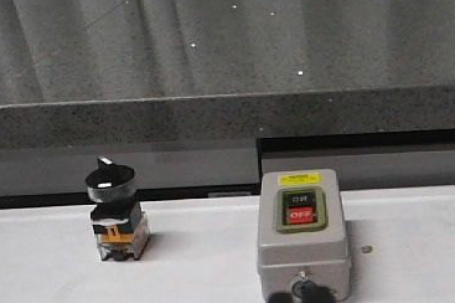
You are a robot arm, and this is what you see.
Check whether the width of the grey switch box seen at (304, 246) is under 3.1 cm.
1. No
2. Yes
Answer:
1.
